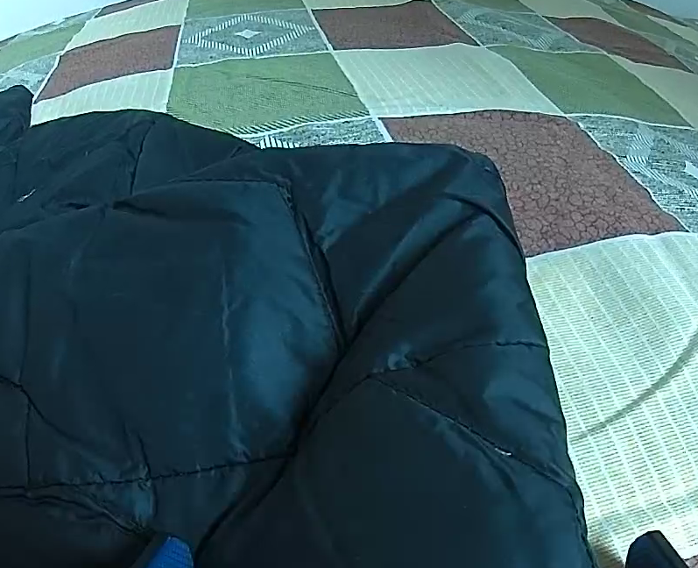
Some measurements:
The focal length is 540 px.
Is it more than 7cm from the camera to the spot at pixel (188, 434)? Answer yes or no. yes
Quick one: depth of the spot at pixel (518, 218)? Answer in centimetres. 17.5cm
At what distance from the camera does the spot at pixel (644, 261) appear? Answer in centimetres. 15.8cm
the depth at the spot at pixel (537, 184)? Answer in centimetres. 19.1cm
